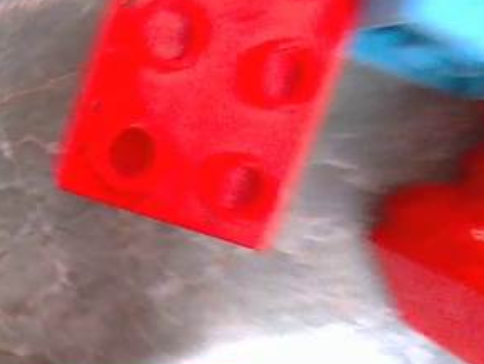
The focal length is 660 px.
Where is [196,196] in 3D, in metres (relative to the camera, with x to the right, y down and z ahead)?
(-0.006, 0.002, 0.091)

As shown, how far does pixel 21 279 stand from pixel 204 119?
0.042 metres

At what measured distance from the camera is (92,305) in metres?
0.108

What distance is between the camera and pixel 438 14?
8.4 cm

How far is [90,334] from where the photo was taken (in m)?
0.109

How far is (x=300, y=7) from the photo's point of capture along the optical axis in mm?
90

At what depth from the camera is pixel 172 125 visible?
0.088 metres

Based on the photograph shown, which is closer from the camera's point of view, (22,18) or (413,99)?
(22,18)

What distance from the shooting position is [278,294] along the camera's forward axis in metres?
0.119

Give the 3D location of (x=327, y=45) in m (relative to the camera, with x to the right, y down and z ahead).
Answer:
(0.011, -0.018, 0.092)

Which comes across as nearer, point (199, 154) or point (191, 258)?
point (199, 154)

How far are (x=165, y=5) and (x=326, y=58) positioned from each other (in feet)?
0.075

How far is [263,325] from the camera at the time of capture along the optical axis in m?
0.119

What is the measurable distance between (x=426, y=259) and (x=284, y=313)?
1.08 inches

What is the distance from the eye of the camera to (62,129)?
0.102m

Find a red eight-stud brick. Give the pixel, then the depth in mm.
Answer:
(240, 41), 88 mm

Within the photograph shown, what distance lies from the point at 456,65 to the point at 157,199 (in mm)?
49
